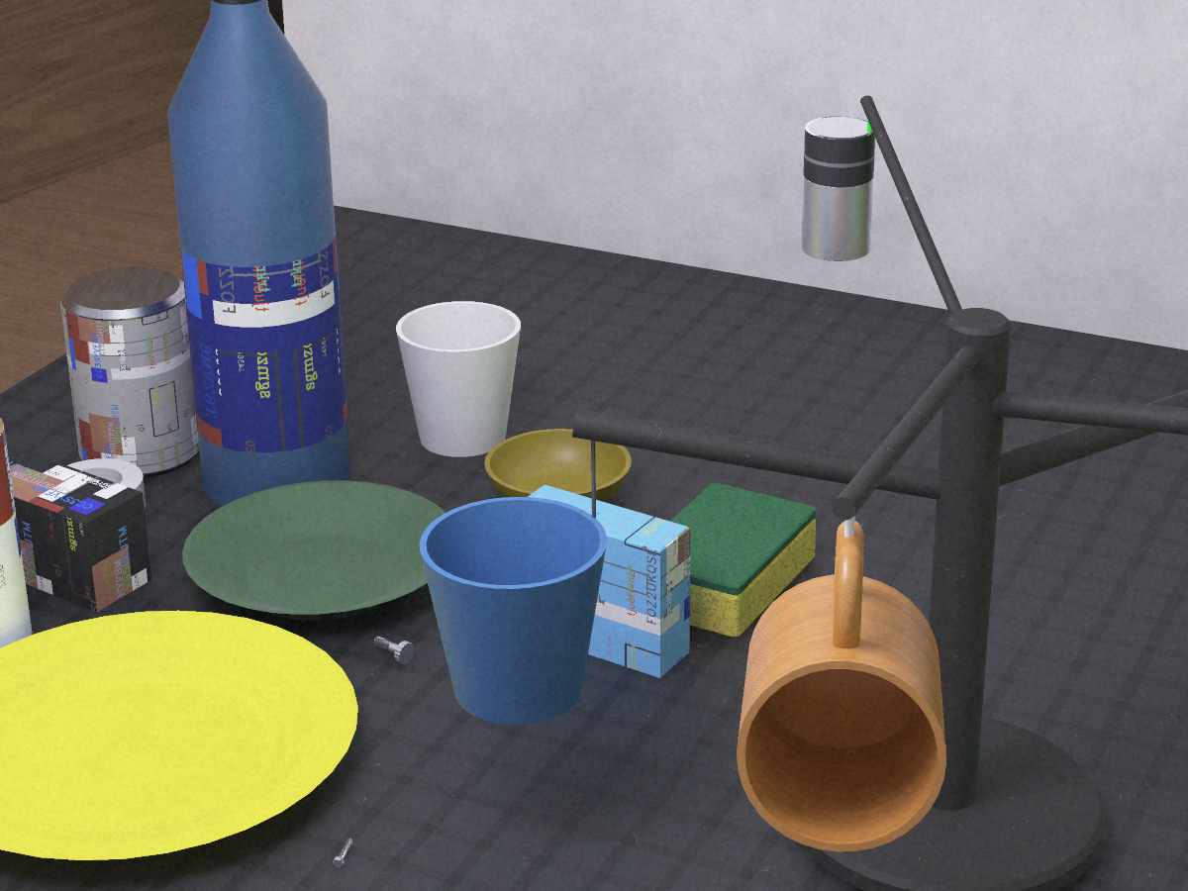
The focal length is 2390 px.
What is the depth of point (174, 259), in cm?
394.5
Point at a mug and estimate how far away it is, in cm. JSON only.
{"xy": [842, 724], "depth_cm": 93.5}
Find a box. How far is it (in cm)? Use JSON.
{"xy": [78, 532], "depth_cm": 127.2}
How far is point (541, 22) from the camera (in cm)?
168.9
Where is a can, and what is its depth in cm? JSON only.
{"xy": [131, 368], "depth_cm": 139.5}
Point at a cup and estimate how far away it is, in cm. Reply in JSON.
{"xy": [459, 379], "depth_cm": 141.9}
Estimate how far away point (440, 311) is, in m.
1.47
